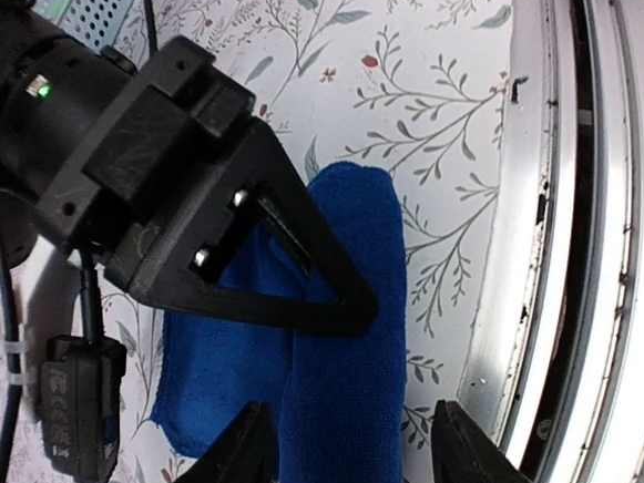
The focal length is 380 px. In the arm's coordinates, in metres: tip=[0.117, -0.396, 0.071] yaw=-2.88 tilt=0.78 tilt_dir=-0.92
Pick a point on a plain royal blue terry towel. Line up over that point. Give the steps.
Plain royal blue terry towel: pixel (334, 391)
Where the gripper would land: (382, 401)
Error right in the image ≈ -0.015 m
Error up in the image ≈ 0.004 m
Image right, in the arm's axes = (cos(yaw), sin(yaw)) = (cos(-2.88), sin(-2.88)) = (-0.966, -0.259)
Image up, in the arm's axes = (-sin(yaw), cos(yaw)) = (0.259, -0.966)
Move = error right × image right + error up × image up = -0.015 × (-0.966, -0.259) + 0.004 × (0.259, -0.966) = (0.016, 0.000) m
Goal = tip + move = (0.117, -0.396) + (0.016, 0.000) = (0.133, -0.396) m
Length of the move = √(0.016² + 0.000²) = 0.016 m
Already lined up (within 0.02 m)? 0.016 < 0.02, so yes
